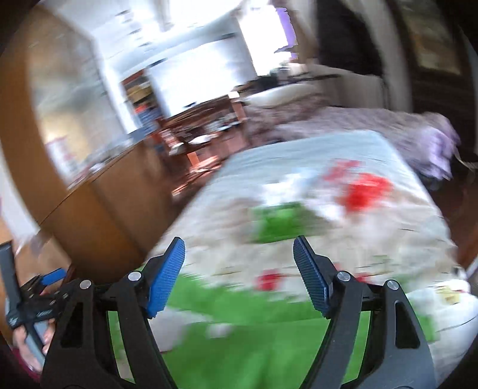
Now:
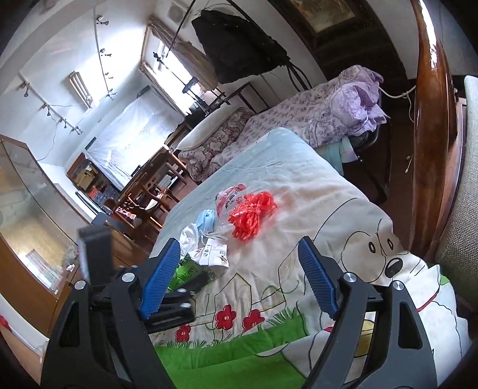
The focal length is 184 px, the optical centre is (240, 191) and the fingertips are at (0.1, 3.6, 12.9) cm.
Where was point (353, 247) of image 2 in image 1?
[433, 247]
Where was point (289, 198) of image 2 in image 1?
[397, 194]
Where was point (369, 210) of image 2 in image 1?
[446, 231]
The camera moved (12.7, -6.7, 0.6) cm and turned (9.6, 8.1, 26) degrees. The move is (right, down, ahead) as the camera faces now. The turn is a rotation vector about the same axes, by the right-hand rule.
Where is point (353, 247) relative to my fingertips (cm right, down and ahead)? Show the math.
Same point in image 1: (433, 247)
Lens distortion: too large to triangulate
Depth ≈ 13.2 cm
Right of the camera ≈ 9.8 cm
Down from the camera ≈ 4.9 cm
Offset = (right, down, depth) - fingertips = (9.8, 4.9, 13.2) - (0.1, 3.6, 12.9) = (9.7, 1.3, 0.3) cm
If I closed now, would that point be between the fingertips? no
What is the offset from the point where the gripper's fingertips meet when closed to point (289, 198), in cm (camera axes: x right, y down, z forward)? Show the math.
Same point in image 1: (397, 194)
Lens distortion: too large to triangulate
Depth ≈ 23.9 cm
Right of the camera ≈ 6.6 cm
Down from the camera ≈ 1.0 cm
Offset = (right, down, depth) - fingertips = (6.6, 1.0, 23.9) - (0.1, 3.6, 12.9) = (6.5, -2.6, 11.0) cm
If I closed now, would that point be between the fingertips? no
